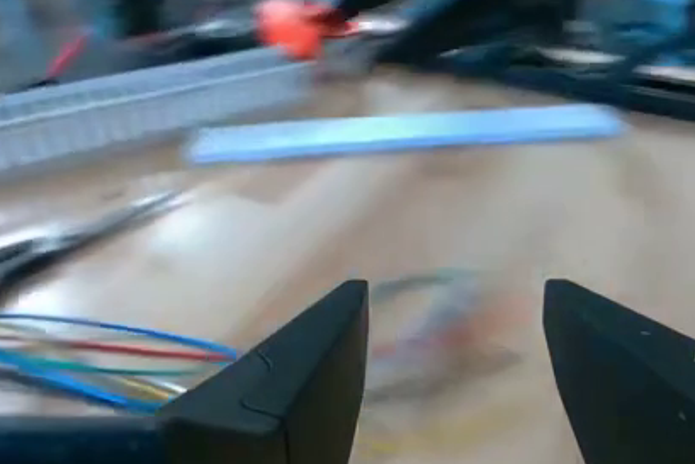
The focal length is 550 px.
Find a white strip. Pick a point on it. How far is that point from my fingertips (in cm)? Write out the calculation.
Where the fingertips would meet: at (454, 306), depth ≈ 11.0 cm
White strip: at (514, 126), depth ≈ 51.8 cm
Forward = object depth - fingertip depth = 51.8 - 11.0 = 40.8 cm
Right of the fingertips ≈ 9.4 cm
Down from the fingertips ≈ -9.8 cm
Distance = √(forward² + right² + down²) = √(40.8² + 9.4² + (-9.8)²) = 43.0 cm
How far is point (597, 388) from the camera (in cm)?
8.3
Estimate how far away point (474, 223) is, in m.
0.39
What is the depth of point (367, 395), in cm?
26.6
